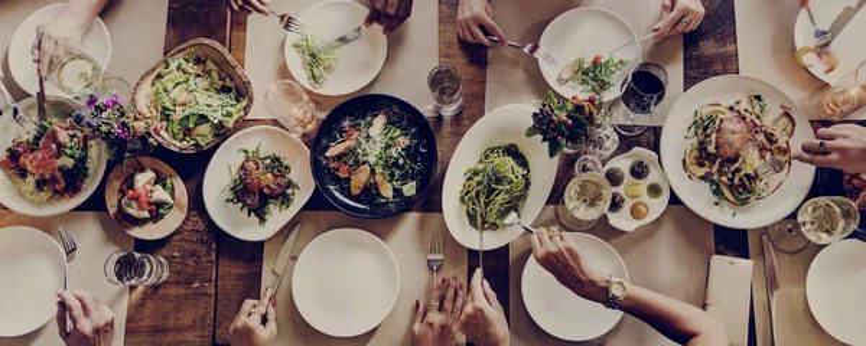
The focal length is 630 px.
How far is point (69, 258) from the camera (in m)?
2.10
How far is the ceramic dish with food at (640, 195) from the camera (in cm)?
210.5
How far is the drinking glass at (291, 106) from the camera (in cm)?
213.9
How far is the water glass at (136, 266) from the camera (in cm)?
206.1
